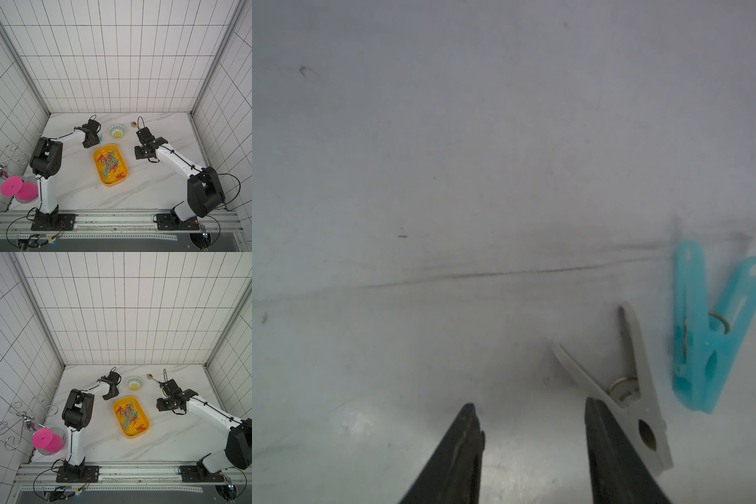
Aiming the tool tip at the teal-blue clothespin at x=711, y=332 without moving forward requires 2.9 inches to the right and 0.5 inches up.
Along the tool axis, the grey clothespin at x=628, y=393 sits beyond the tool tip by 0.5 inches.
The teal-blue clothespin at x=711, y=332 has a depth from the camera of 4.3 inches.
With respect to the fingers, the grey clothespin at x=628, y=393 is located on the right.
